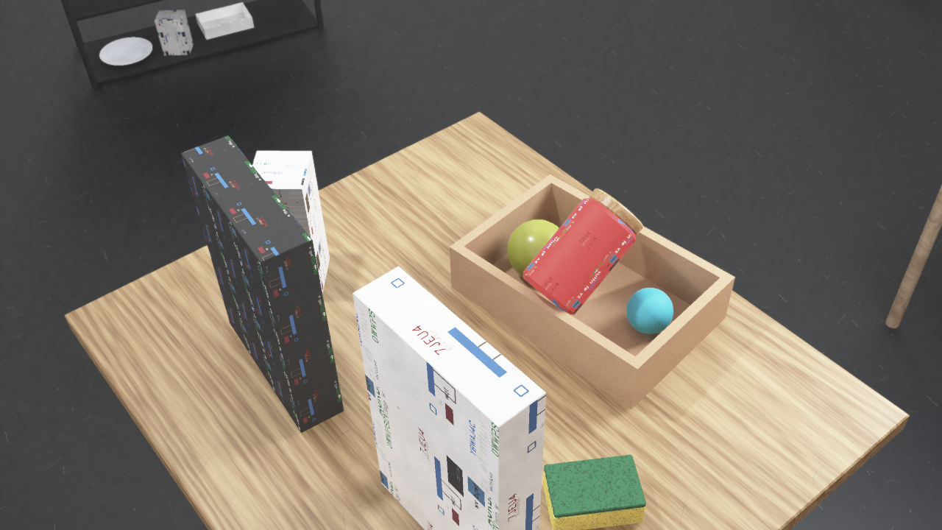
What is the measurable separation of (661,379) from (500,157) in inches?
18.93

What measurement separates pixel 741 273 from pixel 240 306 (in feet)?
4.682

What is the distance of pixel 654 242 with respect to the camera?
1.254m

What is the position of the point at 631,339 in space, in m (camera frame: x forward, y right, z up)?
(1.227, 0.203, -0.094)

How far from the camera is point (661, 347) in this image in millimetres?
1125

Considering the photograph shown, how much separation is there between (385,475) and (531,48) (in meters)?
2.118

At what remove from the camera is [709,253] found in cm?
230.1

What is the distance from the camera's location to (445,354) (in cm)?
81.7

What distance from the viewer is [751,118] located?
2.683m

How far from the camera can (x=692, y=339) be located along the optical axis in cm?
119.5

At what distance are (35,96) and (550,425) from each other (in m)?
2.277

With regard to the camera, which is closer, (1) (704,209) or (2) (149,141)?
(1) (704,209)

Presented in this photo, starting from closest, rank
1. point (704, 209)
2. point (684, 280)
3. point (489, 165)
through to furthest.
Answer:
point (684, 280) < point (489, 165) < point (704, 209)

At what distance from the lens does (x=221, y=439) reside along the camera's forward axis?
44.64 inches

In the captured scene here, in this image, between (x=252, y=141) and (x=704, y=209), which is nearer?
(x=704, y=209)

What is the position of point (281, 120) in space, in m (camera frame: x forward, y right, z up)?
(2.722, -0.532, 0.406)

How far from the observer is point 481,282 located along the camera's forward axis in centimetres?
124.2
